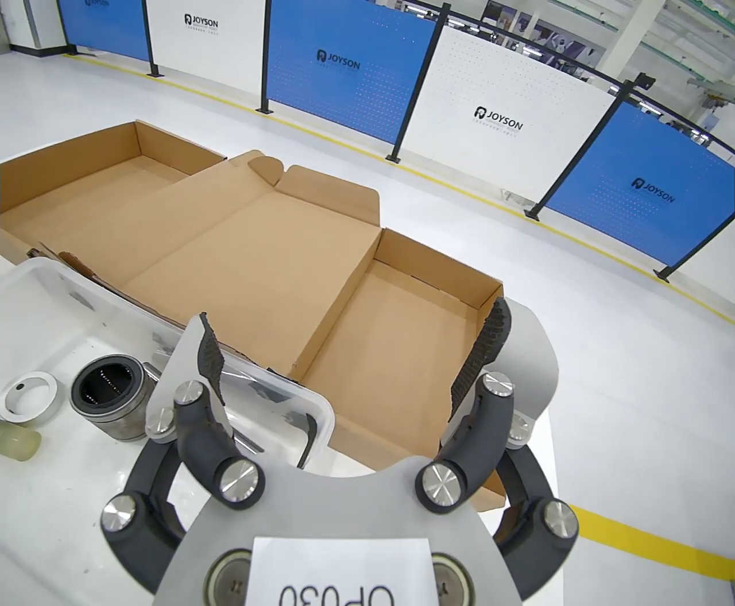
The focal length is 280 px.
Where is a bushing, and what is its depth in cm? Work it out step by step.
Location: (109, 396)
Edge pixels: (103, 431), (119, 354)
Size in pixels = sqrt((119 - 103)^2 + (431 - 354)^2) = 79 px
Real size ≈ 6.0 cm
Distance from the camera = focal length * real size / size in pixels = 280 * 6.0 / 79 = 21.3 cm
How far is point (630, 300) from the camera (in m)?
1.878
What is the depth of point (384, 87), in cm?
224.3
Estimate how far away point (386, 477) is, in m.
0.062
